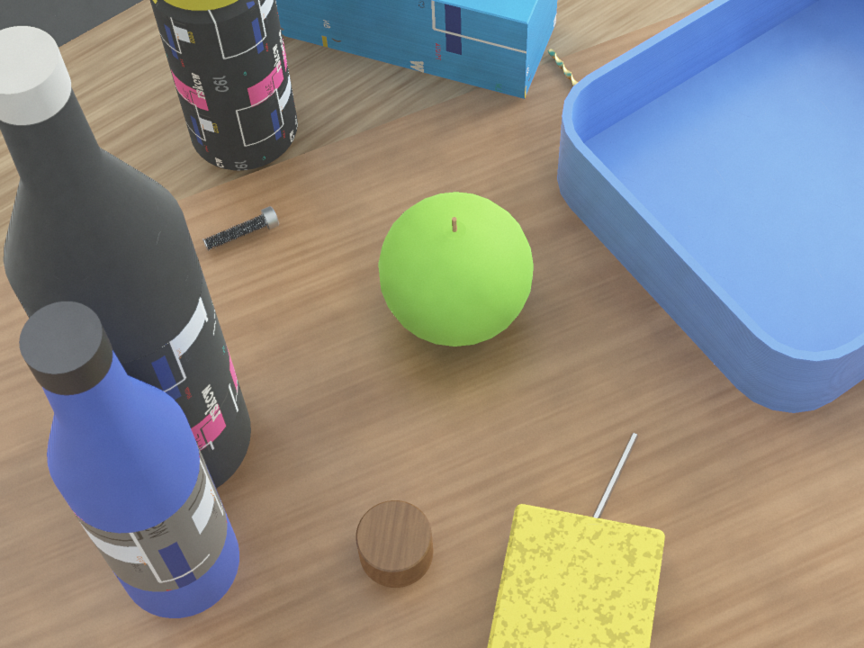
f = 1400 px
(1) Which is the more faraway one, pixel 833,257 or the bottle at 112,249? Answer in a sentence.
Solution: That would be pixel 833,257.
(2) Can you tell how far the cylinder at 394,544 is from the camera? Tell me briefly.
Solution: Looks like 0.681 meters.
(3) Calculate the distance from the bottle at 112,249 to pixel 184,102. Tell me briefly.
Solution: Estimated: 0.254 meters.
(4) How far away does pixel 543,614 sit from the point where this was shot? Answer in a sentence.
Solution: That's 0.648 meters.
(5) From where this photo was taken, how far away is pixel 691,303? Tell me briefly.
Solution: Approximately 0.736 meters.
